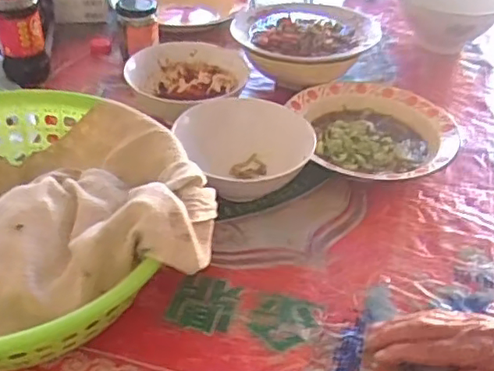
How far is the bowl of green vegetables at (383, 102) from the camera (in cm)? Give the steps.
Endpoints: (297, 113), (450, 114)
True span ≈ 19.2 cm
Apparent span = √((450 - 297)² + (114 - 113)²) = 153 px
Focal length ≈ 600 px
Depth = focal length · true span / apparent span = 600 · 19.2 / 153 = 75.3 cm
